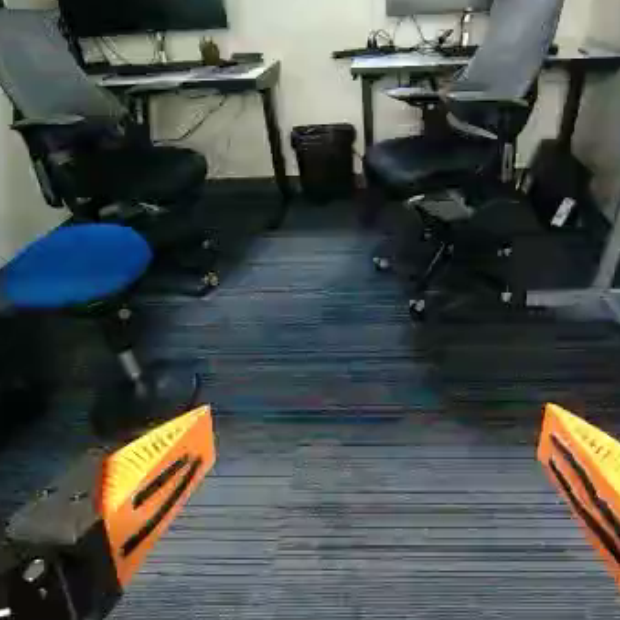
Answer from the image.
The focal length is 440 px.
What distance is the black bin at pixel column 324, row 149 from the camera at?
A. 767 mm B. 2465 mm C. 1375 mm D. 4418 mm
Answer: B
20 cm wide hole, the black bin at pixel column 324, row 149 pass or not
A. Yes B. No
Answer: B
